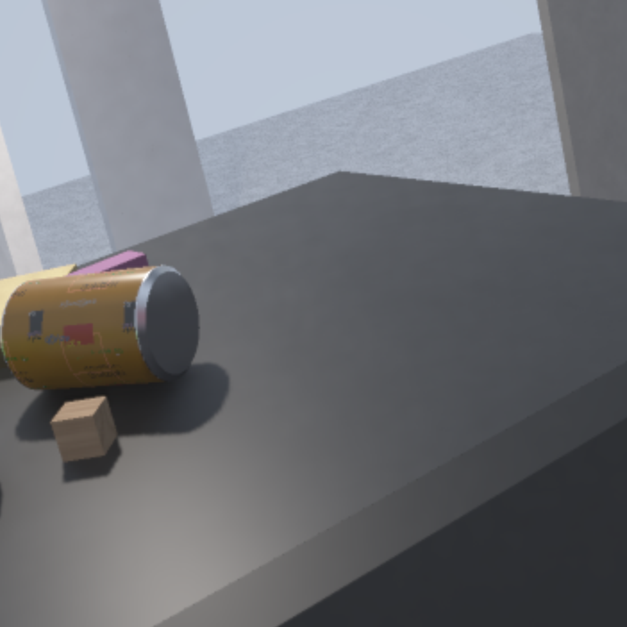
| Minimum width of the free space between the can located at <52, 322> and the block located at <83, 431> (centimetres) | 4.3 cm |
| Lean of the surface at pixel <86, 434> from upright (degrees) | 0° |
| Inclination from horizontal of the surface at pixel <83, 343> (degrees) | 83° |
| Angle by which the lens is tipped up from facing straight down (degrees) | 71° |
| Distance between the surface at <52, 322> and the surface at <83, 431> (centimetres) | 10.2 cm |
